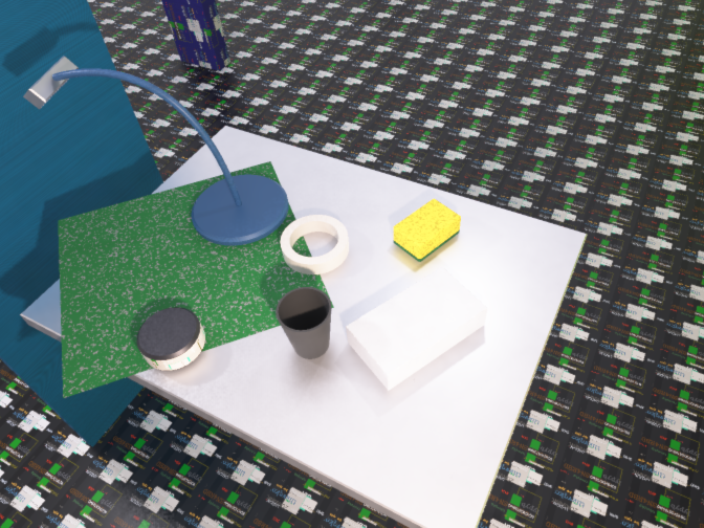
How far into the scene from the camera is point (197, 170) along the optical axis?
3.397 feet

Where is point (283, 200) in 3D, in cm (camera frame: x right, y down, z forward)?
(-11.4, -10.5, 94.0)

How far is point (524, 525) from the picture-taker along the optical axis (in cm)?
131.3

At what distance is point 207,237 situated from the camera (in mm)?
902

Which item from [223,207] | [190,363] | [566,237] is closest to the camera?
[190,363]

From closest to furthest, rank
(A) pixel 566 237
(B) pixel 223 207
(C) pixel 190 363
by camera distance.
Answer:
1. (C) pixel 190 363
2. (A) pixel 566 237
3. (B) pixel 223 207

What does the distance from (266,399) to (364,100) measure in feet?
6.474

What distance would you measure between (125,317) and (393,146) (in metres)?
1.610

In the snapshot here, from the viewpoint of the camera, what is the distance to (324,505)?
1374mm

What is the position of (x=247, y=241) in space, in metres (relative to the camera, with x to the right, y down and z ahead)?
(-0.165, -0.036, 0.895)

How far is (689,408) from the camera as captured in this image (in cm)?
146.9

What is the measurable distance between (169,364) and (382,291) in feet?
1.013

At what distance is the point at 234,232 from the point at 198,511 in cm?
83.5

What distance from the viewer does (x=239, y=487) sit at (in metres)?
1.416

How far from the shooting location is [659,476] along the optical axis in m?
1.364

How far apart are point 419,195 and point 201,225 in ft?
1.185

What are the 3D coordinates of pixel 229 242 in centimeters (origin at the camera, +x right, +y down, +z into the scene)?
(-19.2, -3.4, 89.3)

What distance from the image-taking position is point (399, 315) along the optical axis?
29.42 inches

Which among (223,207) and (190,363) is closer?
(190,363)

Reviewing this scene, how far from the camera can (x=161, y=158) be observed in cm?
230.2

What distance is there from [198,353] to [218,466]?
31.67 inches
